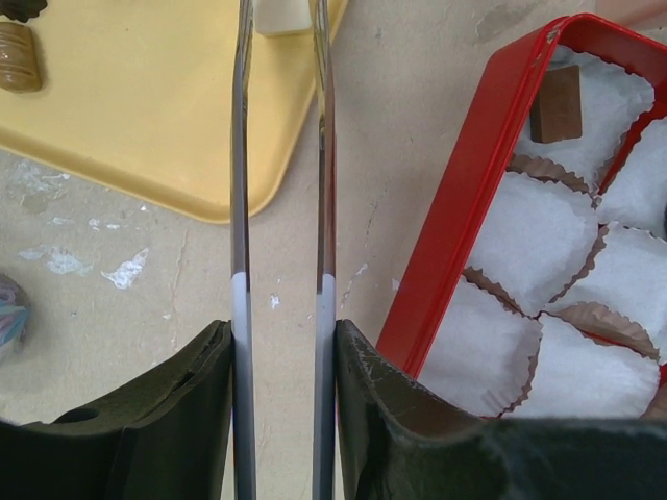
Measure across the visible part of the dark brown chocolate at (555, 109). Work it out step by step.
Real size ≈ 3.5 cm
Edges: (553, 70), (557, 140)
Size in pixels = √((557 - 553)² + (140 - 70)²) = 70 px
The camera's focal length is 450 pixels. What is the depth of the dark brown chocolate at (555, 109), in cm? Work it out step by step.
Depth = focal length × real size / size in pixels = 450 × 3.5 / 70 = 22.5 cm
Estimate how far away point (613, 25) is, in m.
0.18
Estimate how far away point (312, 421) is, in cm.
28.2
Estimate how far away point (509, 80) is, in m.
0.20
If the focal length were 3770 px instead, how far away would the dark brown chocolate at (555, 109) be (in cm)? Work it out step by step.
Depth = focal length × real size / size in pixels = 3770 × 3.5 / 70 = 188.5 cm
